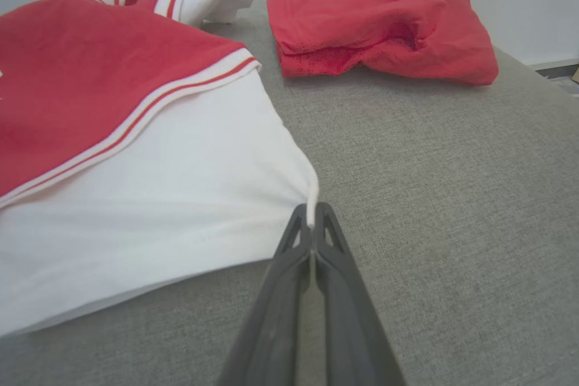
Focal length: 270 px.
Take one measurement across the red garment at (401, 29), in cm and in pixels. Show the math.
Physical size: about 14.7 cm
Edges: (271, 25), (487, 33)
Size in pixels = sqrt((487 - 271)^2 + (33 - 25)^2) = 216 px
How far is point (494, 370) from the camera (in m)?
0.102
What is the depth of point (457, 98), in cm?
18.7
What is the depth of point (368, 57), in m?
0.170
